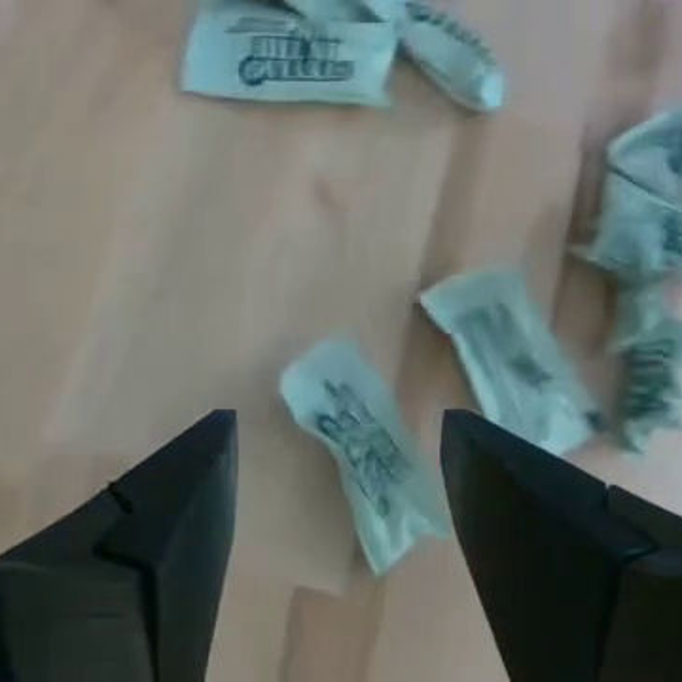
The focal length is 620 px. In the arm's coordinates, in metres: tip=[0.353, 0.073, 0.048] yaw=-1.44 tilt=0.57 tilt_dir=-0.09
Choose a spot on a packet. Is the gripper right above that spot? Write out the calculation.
Packet: at (368, 472)
Where the gripper would land: (304, 447)
Error right in the picture ≈ 0.016 m
Error up in the picture ≈ -0.007 m
Picture right, in the arm's axes = (cos(yaw), sin(yaw)) = (cos(-1.44), sin(-1.44)) = (0.130, -0.991)
Picture up, in the arm's axes = (-sin(yaw), cos(yaw)) = (0.991, 0.130)
Move = error right · picture right + error up · picture up = 0.016 · (0.130, -0.991) + (-0.007) · (0.991, 0.130) = (-0.005, -0.017) m
Target = tip + move = (0.353, 0.073) + (-0.005, -0.017) = (0.348, 0.056) m
Length of the move = √((-0.005)² + (-0.017)²) = 0.018 m
Lined up (within 0.02 m)? 0.018 < 0.02, so yes
